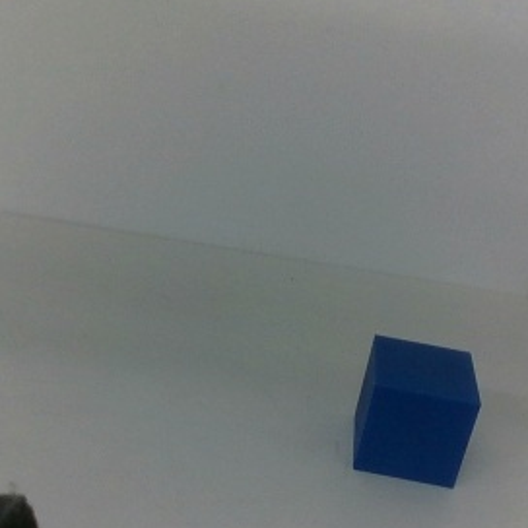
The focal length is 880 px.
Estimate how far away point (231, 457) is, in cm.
42.7
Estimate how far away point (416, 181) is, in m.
0.62
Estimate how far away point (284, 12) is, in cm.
57.0
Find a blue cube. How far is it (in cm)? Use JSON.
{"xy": [416, 412], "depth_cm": 40.1}
